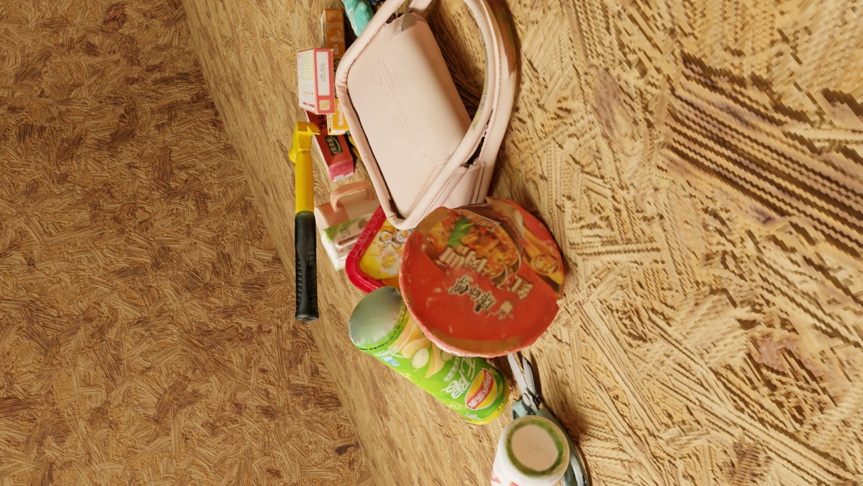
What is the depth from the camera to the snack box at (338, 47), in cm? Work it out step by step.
Edges: (331, 8), (339, 134)
True span across the line of sight ≈ 16.9 cm
Span in pixels = √((339 − 331)² + (134 − 8)²) = 126 px
Focal length ≈ 620 px
Distance from the camera = focal length × true span ÷ span in pixels = 620 × 16.9 ÷ 126 = 83.2 cm
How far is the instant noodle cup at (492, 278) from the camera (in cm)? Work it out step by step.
Edges: (399, 278), (565, 278)
True span across the line of sight ≈ 15.0 cm
Span in pixels = 565 − 399 = 166 px
Distance from the camera = focal length × true span ÷ span in pixels = 620 × 15.0 ÷ 166 = 56.0 cm
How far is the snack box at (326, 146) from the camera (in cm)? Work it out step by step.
Edges: (306, 111), (337, 181)
True span across the line of sight ≈ 12.3 cm
Span in pixels = √((337 − 306)² + (181 − 111)²) = 77 px
Distance from the camera = focal length × true span ÷ span in pixels = 620 × 12.3 ÷ 77 = 99.0 cm
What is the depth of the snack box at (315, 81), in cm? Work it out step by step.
Edges: (315, 48), (317, 114)
True span across the line of sight ≈ 8.6 cm
Span in pixels = √((317 − 315)² + (114 − 48)²) = 66 px
Distance from the camera = focal length × true span ÷ span in pixels = 620 × 8.6 ÷ 66 = 80.8 cm
